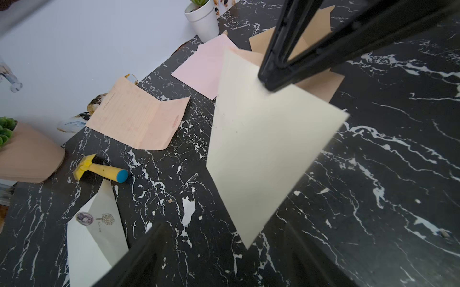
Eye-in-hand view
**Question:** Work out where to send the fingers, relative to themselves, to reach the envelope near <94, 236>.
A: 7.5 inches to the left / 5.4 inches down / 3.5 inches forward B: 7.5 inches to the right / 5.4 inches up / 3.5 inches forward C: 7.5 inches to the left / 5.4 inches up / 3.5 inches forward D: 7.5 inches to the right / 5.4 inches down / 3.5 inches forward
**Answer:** A

